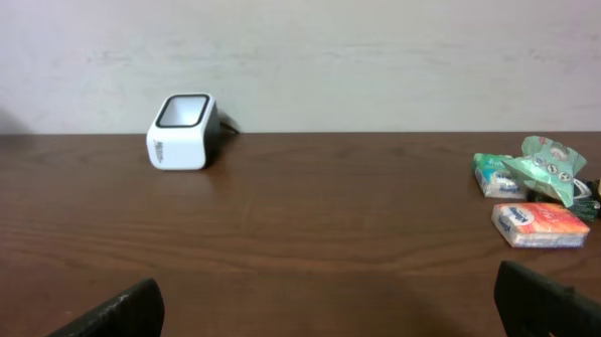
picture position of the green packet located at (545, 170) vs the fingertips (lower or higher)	higher
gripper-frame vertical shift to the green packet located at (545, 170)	down: 2.8 inches
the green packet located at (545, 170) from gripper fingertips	14.7 inches
